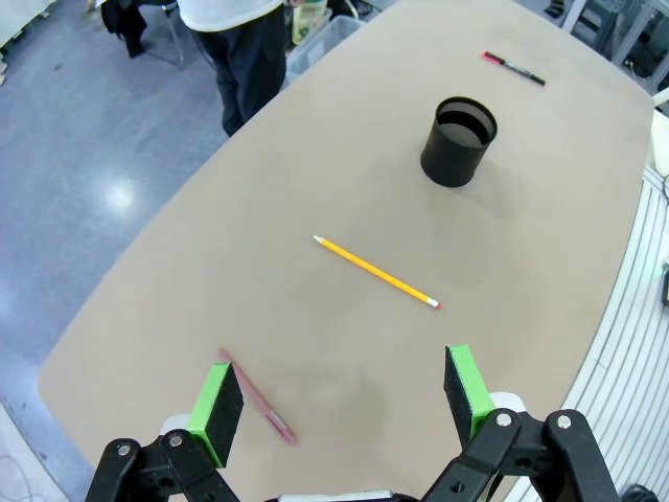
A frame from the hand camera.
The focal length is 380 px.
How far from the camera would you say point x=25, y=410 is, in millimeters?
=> Around 1255 mm.
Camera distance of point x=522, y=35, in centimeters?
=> Close to 64.2 cm.
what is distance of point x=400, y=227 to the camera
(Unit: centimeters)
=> 49.9 cm.
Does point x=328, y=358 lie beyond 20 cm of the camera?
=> Yes
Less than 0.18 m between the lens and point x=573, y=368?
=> No
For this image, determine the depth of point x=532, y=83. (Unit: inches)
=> Close to 23.3 in.
